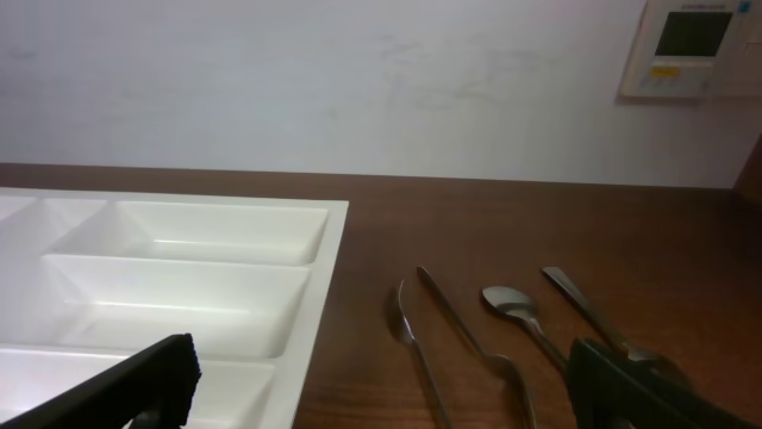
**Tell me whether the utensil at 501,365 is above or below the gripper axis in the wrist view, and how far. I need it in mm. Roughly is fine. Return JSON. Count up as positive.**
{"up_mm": -164}

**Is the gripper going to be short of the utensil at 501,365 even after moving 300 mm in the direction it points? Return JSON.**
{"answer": false}

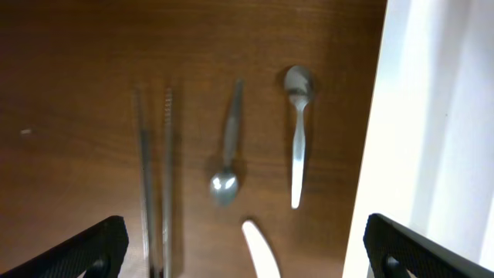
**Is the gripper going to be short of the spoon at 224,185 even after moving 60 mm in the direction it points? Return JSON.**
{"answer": true}

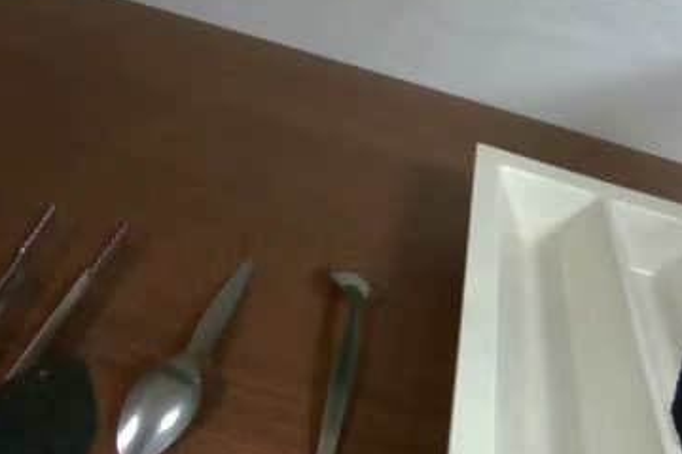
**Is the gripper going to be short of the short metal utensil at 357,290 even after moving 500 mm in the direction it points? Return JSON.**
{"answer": false}

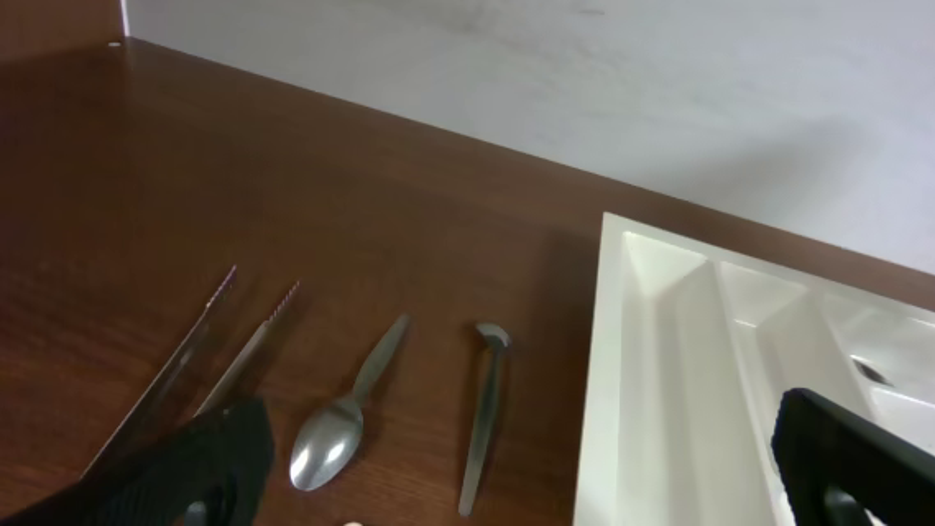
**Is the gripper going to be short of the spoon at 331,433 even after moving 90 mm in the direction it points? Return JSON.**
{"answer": true}

